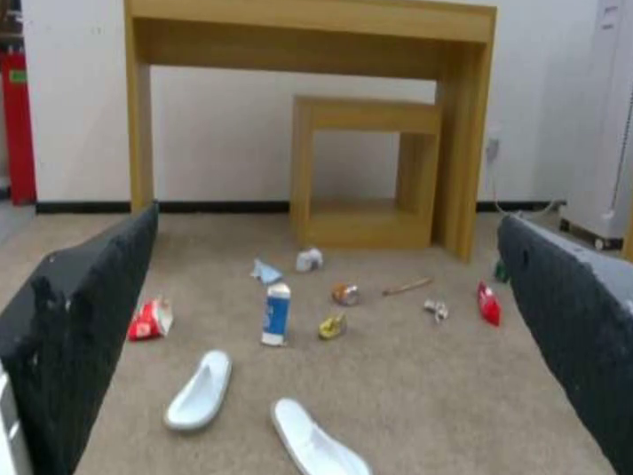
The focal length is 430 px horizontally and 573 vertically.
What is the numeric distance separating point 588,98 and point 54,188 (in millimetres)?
2610

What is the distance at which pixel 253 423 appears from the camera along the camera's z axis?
3.090 feet

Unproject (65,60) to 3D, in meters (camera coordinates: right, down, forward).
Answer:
(-1.148, -0.605, 1.884)

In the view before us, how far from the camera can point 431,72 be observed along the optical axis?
2.00 m

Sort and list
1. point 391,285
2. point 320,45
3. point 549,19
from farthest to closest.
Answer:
point 549,19 > point 320,45 > point 391,285

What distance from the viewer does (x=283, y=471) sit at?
84.3 cm

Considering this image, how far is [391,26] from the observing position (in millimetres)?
1593

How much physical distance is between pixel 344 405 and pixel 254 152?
1371 mm

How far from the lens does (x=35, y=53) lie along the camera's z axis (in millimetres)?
1848

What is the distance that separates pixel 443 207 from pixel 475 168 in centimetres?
23.9

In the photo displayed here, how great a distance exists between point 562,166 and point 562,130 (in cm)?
16.0

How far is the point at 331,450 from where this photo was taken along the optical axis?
2.781ft

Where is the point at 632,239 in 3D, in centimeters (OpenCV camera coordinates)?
(128.8, 0.5, 180.2)

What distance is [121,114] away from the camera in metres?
1.98

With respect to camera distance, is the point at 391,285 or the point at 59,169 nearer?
the point at 391,285

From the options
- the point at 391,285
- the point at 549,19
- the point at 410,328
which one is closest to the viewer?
the point at 410,328

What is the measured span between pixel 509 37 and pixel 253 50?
145.1cm

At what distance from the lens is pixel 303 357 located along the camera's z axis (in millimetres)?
1169

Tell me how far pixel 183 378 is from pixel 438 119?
1.32m

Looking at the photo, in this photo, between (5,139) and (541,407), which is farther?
(5,139)

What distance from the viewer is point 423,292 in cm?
155.2

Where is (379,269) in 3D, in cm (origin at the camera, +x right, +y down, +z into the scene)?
(24.5, 9.4, 171.3)

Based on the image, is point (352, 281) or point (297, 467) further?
point (352, 281)
